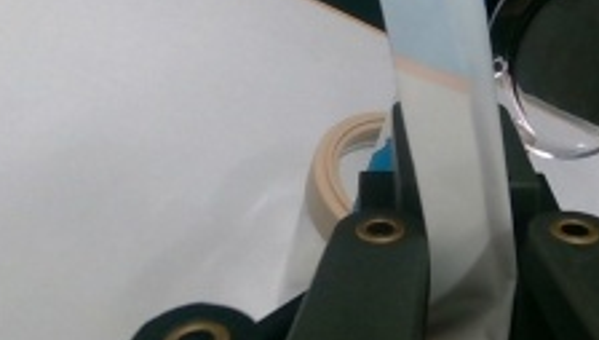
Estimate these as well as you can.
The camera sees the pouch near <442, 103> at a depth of 8.3 cm.
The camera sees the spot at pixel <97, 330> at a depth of 26.5 cm.
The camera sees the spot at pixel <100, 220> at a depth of 30.4 cm.
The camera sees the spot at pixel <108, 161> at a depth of 33.2 cm.
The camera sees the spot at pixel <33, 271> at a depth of 28.0 cm.
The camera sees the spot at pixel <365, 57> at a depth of 44.7 cm.
